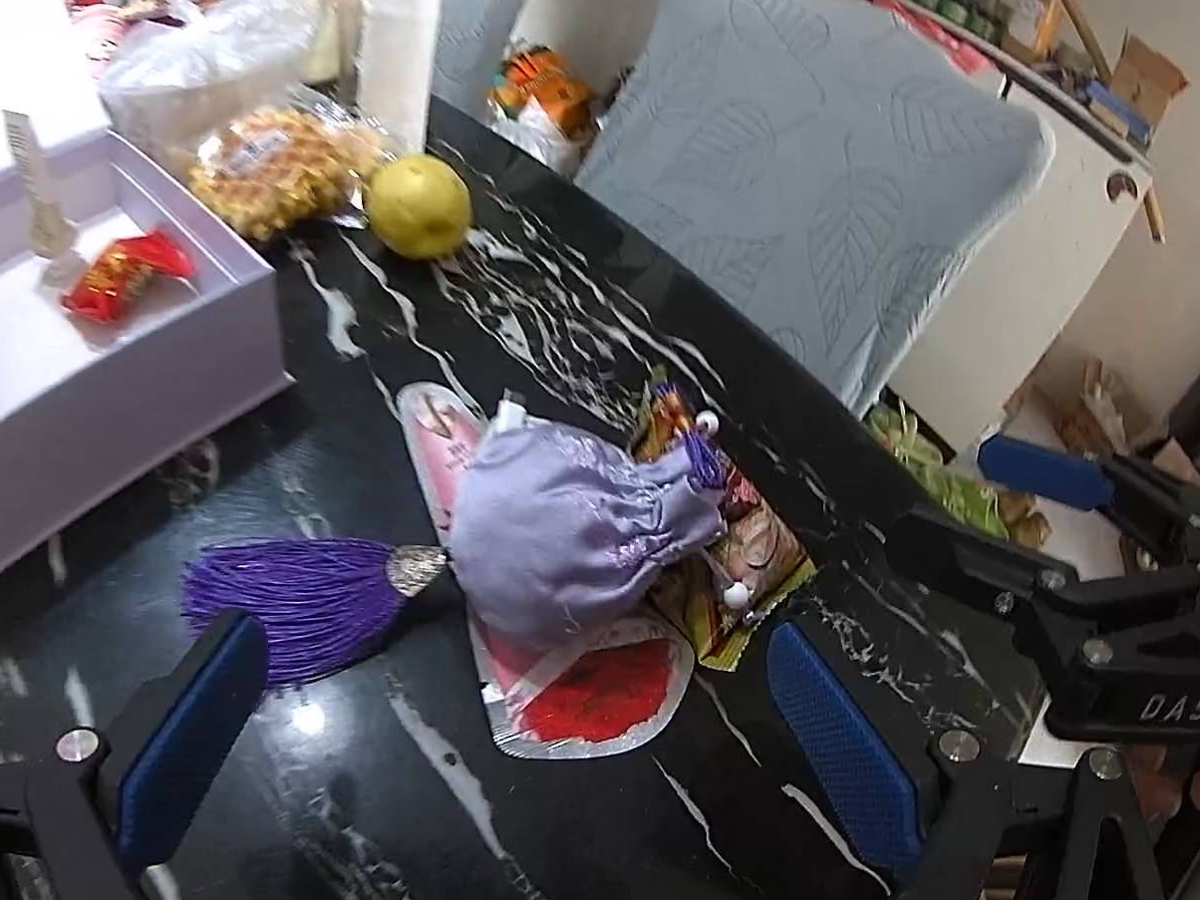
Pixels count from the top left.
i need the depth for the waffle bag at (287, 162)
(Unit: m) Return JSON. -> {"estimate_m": 0.293}
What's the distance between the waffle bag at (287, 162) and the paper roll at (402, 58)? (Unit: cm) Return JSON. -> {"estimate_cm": 12.2}
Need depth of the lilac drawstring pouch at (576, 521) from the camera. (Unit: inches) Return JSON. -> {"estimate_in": 5.9}
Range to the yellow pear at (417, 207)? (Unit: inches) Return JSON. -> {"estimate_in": 11.0}
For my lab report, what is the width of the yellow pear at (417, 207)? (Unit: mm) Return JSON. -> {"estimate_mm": 53}
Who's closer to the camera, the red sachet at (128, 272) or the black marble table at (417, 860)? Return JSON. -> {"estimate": "black marble table"}
